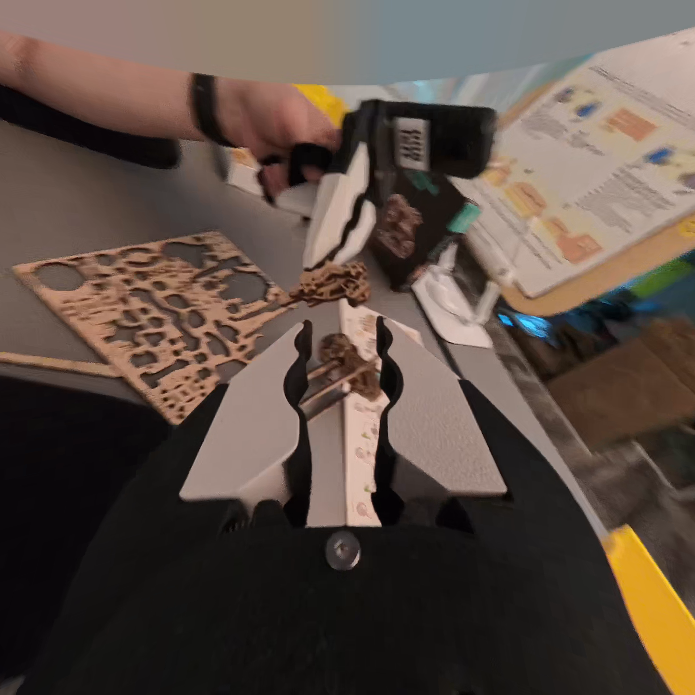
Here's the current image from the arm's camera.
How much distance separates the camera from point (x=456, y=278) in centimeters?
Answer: 291.6 centimeters
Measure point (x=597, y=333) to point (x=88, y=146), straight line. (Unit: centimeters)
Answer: 560.6 centimeters
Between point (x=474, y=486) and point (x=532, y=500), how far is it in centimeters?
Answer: 1.1 centimeters
